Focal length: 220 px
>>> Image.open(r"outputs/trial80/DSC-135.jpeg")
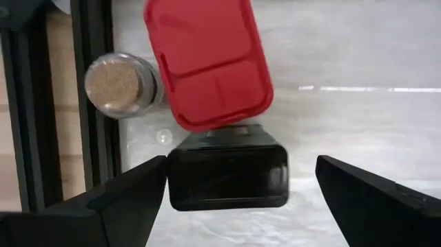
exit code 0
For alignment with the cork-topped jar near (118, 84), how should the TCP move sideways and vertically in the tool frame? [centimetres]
left by 7.0cm, up by 3.4cm
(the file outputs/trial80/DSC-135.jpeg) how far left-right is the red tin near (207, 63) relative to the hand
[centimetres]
left by 1.7cm
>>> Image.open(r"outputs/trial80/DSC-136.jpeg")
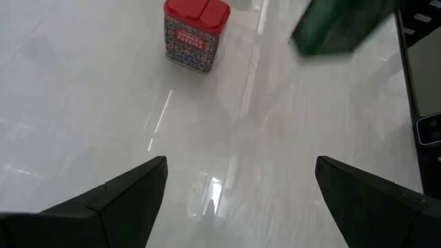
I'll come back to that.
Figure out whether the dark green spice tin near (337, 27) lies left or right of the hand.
right
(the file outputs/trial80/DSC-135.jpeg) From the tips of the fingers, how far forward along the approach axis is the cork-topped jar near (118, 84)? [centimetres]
3.2cm
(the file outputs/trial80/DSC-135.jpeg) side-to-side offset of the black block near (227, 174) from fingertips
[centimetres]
left by 0.8cm
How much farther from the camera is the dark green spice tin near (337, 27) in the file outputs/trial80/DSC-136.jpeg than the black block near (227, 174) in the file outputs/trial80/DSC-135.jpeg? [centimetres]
4.2cm
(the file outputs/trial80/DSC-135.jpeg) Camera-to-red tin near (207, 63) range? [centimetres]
10.0cm
